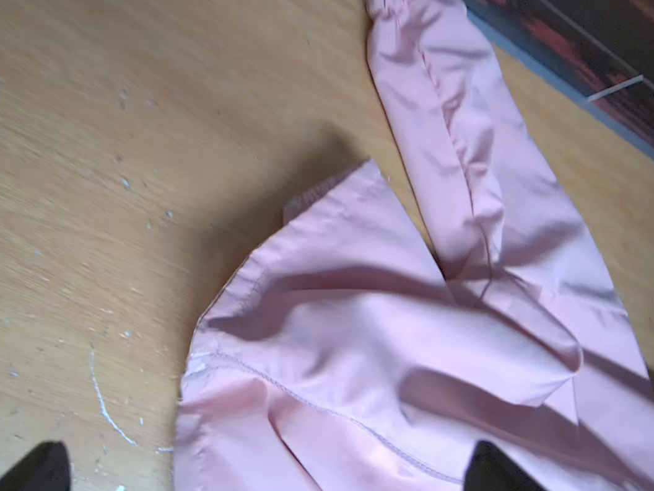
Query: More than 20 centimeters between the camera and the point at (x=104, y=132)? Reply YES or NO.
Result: YES
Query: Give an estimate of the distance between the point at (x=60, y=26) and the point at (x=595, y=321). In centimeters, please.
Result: Close to 50.6 centimeters.
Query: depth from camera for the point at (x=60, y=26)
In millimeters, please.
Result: The camera is 277 millimeters from the point at (x=60, y=26).
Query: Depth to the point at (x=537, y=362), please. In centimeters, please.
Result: The point at (x=537, y=362) sits about 32.1 centimeters away.
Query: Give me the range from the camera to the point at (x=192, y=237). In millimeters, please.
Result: It's about 303 millimeters away.
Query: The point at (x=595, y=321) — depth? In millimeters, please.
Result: It's 424 millimeters away.
